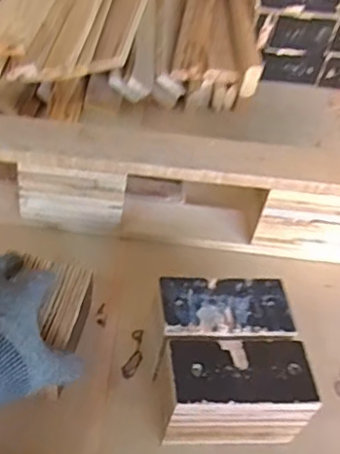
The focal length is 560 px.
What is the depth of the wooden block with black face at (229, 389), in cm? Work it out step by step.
Endpoints: (171, 394), (319, 395)
Actual size ≈ 13.1 cm
Size in pixels = √((319 - 171)² + (395 - 394)²) = 148 px
Depth = focal length × actual size / size in pixels = 560 × 13.1 / 148 = 49.6 cm
